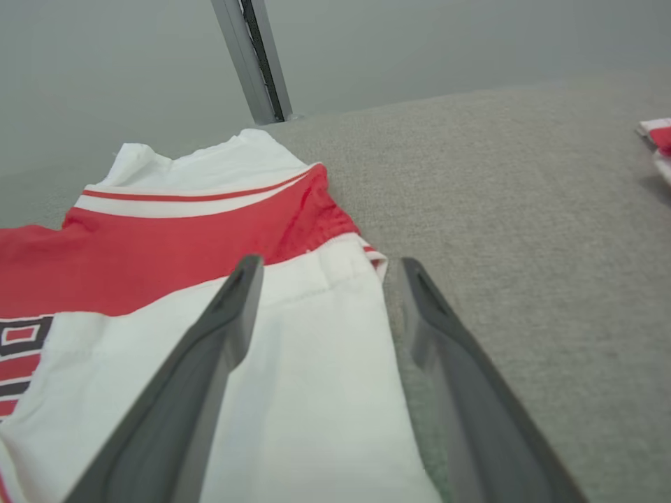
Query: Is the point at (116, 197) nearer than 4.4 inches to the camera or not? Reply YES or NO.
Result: NO
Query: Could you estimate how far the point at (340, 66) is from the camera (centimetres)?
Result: 54.3
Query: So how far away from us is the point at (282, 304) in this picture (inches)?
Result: 5.6
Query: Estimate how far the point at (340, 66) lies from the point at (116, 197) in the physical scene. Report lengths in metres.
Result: 0.443
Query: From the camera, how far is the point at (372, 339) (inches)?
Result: 5.0
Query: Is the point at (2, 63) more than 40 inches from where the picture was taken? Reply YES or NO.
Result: NO
